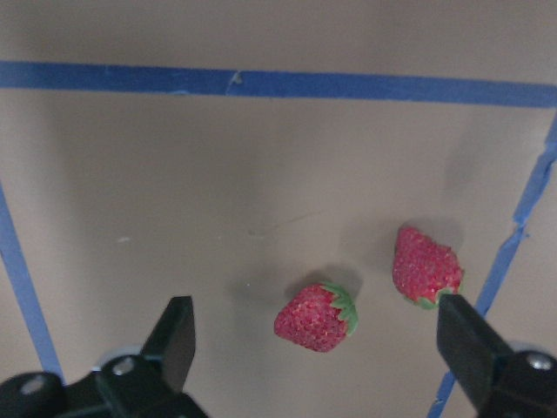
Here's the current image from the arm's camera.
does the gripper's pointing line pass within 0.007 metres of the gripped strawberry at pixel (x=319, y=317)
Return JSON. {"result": false}
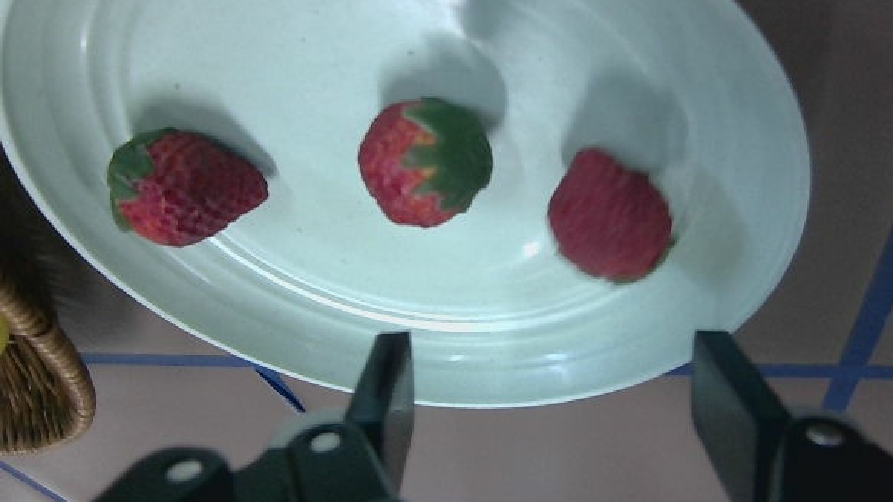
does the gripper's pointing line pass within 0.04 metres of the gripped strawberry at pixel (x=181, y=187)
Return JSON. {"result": false}
